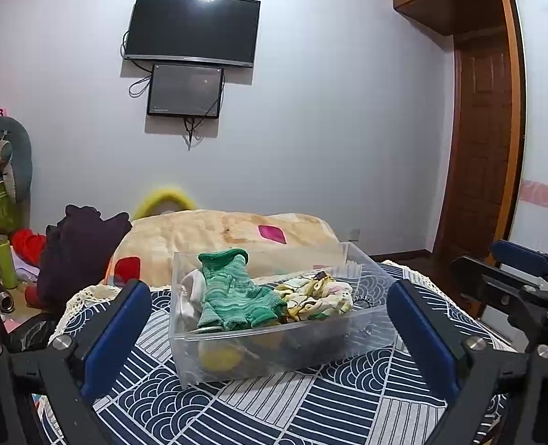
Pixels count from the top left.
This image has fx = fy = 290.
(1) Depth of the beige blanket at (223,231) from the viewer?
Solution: Around 0.85 m
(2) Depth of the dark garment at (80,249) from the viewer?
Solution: Around 0.63 m
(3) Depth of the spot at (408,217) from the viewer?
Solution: Around 2.19 m
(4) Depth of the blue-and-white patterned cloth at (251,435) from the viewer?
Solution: Around 0.20 m
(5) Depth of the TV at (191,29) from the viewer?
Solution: Around 1.24 m
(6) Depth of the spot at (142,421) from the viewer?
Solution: Around 0.19 m
